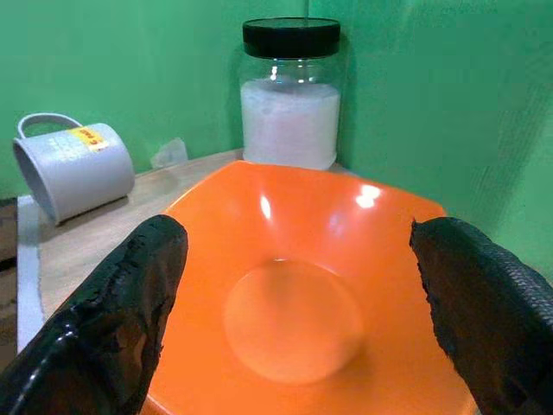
is the surface at <519, 402> behind the surface at <241, 279> depth-wise no
is the surface at <359, 214> behind the surface at <426, 83> depth-wise no
is the surface at <78, 82> behind the surface at <291, 212> depth-wise yes
